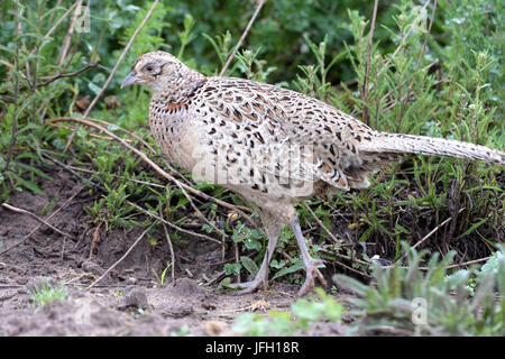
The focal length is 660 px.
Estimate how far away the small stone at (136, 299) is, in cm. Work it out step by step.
Endpoints: (124, 299), (147, 299)
Physical size ≈ 14.9 cm
Size in pixels = 147 − 124 = 23 px
Depth = focal length × physical size ÷ size in pixels = 660 × 14.9 ÷ 23 = 427.6 cm
